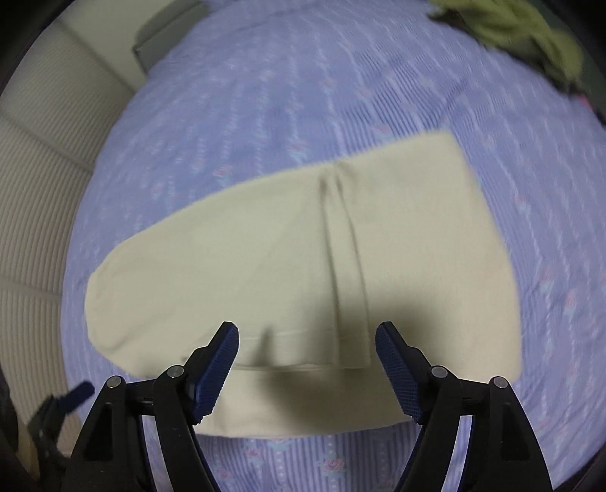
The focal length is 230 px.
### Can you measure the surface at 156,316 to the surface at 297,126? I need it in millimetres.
about 307 millimetres

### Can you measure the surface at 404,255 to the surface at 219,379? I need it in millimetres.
about 171 millimetres

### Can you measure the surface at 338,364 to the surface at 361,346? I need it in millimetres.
about 25 millimetres

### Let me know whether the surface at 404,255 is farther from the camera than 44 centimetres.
no

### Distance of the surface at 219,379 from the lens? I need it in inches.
about 3.3 inches

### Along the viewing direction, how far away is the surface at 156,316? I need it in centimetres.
about 25.1 centimetres

